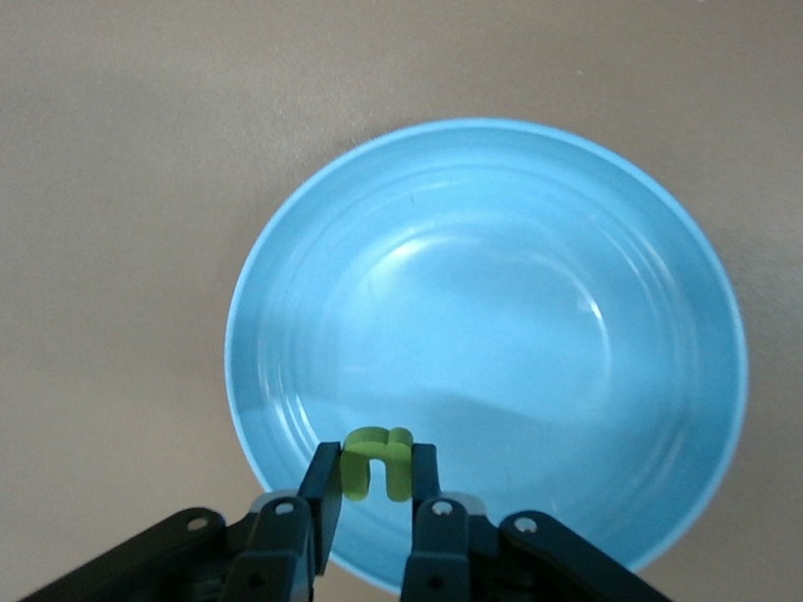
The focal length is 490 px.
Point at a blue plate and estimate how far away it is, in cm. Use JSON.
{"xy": [483, 285], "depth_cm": 20.1}
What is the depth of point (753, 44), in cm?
17.7
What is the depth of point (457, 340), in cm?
20.8
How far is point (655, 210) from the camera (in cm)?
17.1
